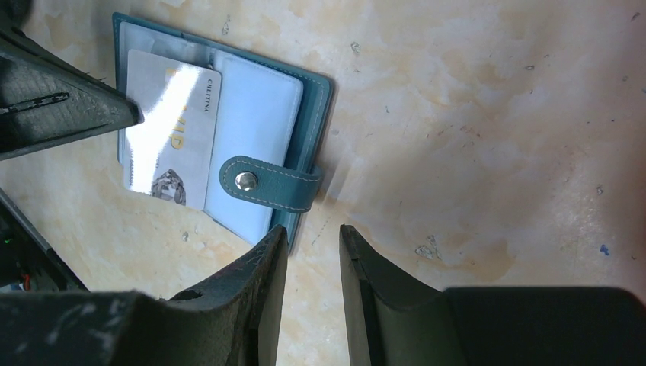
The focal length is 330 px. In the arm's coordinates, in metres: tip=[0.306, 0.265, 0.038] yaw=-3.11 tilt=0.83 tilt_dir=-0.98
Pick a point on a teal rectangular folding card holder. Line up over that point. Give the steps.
Teal rectangular folding card holder: at (265, 174)
Going straight down, the gripper lands at: (337, 217)
Gap right in the picture ≈ -0.017 m
Gap up in the picture ≈ 0.026 m
Picture right, in the arm's axes = (cos(yaw), sin(yaw)) = (cos(-3.11), sin(-3.11)) = (-1.000, -0.032)
Picture up, in the arm's axes = (-sin(yaw), cos(yaw)) = (0.032, -1.000)
Move = gap right × picture right + gap up × picture up = -0.017 × (-1.000, -0.032) + 0.026 × (0.032, -1.000) = (0.018, -0.025) m
Goal = tip + move = (0.306, 0.265) + (0.018, -0.025) = (0.324, 0.240) m
Distance to move = √(0.018² + (-0.025)²) = 0.031 m
Lined up before moving (within 0.02 m)? 0.031 ≥ 0.02, so no
